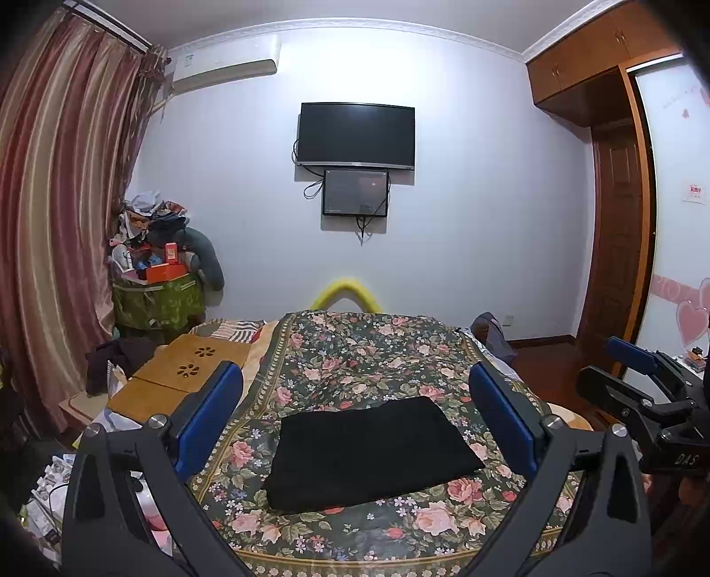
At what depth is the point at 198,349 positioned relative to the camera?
0.850 m

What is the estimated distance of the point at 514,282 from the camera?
1844mm

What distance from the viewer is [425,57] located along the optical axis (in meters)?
1.409

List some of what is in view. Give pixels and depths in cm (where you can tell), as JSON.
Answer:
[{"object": "television", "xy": [355, 136], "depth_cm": 149.4}, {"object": "black garment", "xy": [371, 451], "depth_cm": 37.1}, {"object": "wooden lap table", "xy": [187, 377], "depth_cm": 67.5}, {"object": "wooden wardrobe", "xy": [621, 200]}, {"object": "curtain", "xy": [53, 222]}, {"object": "floral bedspread", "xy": [355, 351], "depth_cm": 86.6}]

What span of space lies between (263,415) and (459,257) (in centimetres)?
160.8

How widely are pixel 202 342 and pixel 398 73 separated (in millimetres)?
1972

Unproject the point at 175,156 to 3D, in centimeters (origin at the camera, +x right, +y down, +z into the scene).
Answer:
(-131.9, -95.1, 151.1)

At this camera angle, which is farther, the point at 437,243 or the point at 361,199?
the point at 437,243

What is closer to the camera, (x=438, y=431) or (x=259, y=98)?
(x=438, y=431)

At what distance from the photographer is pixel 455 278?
181.3 cm

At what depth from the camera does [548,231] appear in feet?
5.762

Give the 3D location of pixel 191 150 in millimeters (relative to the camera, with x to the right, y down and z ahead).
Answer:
(-1172, -974, 1511)

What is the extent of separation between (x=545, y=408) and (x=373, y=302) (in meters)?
1.388

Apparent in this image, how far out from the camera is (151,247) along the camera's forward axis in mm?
1395

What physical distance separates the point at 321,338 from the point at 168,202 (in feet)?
5.066

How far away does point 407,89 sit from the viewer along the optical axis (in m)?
1.479

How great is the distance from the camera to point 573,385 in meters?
1.367

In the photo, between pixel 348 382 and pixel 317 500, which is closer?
pixel 317 500
